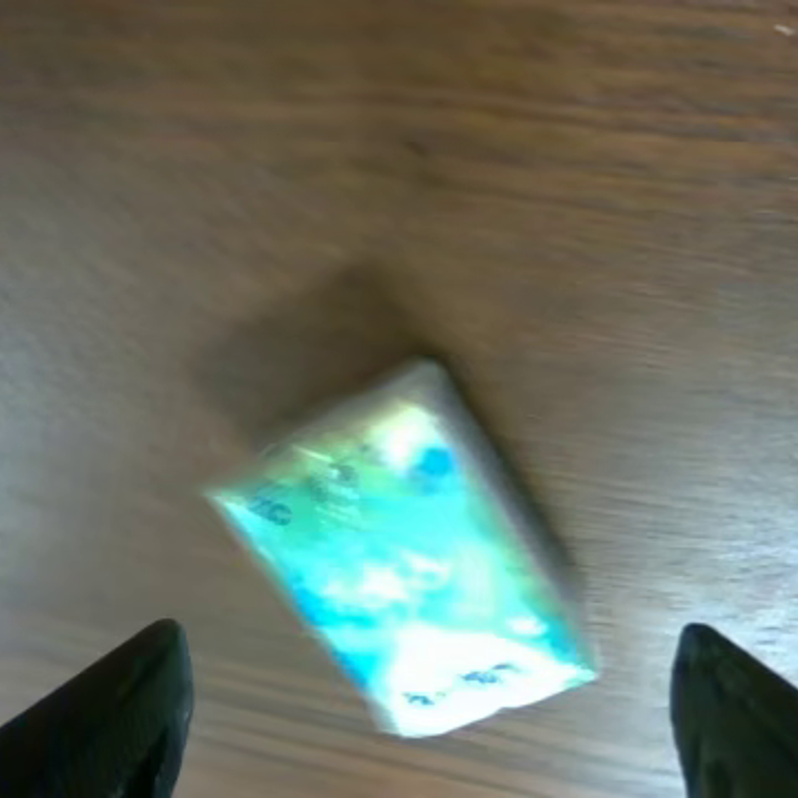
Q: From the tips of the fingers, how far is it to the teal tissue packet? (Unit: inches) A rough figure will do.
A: 2 inches
